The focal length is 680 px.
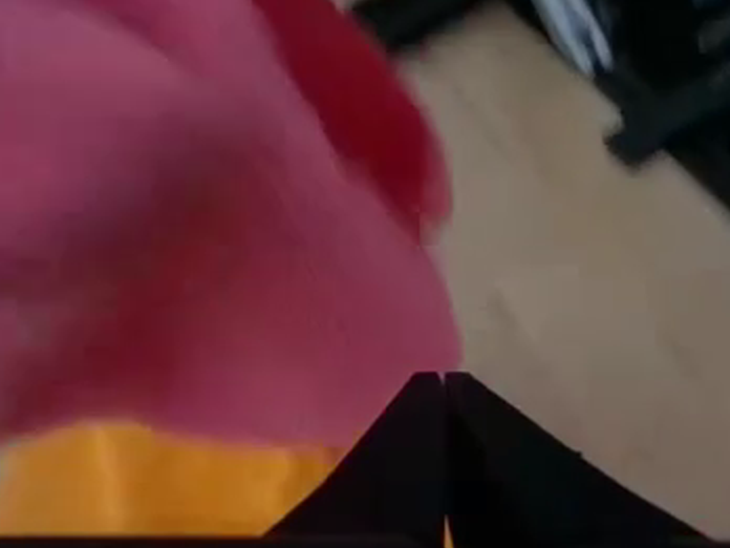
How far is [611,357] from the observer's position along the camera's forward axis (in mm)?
276

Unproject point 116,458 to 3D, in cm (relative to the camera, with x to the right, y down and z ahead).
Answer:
(-10.0, 7.4, 27.5)

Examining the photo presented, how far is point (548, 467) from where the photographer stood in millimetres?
71

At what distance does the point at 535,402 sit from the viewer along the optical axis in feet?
0.913

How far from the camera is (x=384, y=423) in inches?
3.29

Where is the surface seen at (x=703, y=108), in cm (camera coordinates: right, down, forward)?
(16.7, -8.1, 32.8)

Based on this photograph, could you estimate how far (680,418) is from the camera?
250 mm

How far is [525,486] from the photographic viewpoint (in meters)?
0.067

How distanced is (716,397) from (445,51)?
29.0 centimetres

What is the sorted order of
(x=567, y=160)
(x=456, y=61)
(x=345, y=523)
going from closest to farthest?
(x=345, y=523) → (x=567, y=160) → (x=456, y=61)

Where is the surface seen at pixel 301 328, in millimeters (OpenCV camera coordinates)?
(-13, 12, 144)

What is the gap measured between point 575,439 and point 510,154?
16.9 cm

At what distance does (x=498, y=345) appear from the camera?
302mm

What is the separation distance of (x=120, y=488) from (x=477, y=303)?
0.567ft

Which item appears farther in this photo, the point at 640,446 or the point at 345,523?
the point at 640,446

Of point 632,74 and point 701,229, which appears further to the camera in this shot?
point 632,74

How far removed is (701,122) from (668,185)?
41 millimetres

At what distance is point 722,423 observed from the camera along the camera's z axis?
24.3 cm

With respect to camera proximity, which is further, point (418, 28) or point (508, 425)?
point (418, 28)

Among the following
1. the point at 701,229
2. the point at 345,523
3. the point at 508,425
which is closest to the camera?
the point at 345,523

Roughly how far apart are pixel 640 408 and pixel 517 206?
12.6cm

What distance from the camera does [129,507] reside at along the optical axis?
0.264m

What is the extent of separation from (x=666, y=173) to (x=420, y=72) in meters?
0.187
